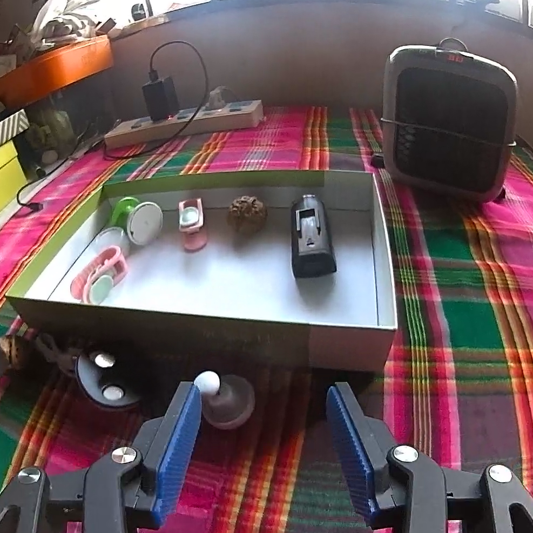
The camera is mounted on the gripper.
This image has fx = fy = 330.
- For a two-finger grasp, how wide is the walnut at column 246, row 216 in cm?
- 2.7 cm.
